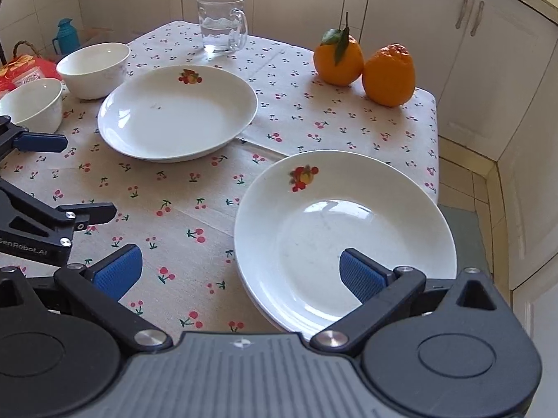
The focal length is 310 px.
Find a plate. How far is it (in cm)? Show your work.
Position in the image: (182, 111)
Opposite edges: (98, 127), (257, 99)
Span in the image = √((257 − 98)² + (127 − 99)²) = 161 px
Real span ≈ 18.1 cm
Depth = focal length × real span ÷ span in the image = 310 × 18.1 ÷ 161 = 34.9 cm
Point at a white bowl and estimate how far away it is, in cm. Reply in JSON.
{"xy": [88, 83], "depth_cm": 35.5}
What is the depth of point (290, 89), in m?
0.424
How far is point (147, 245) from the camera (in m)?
0.247
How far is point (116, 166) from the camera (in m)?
0.307
